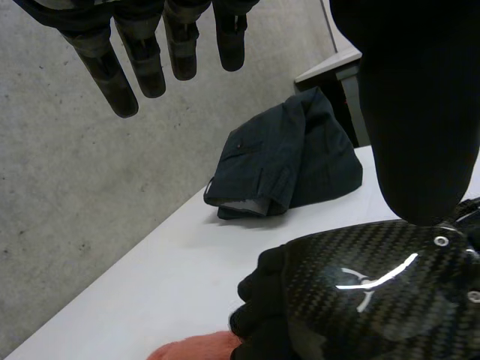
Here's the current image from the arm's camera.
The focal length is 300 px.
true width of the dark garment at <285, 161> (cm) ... 20
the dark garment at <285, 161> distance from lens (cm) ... 50
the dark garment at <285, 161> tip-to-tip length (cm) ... 31
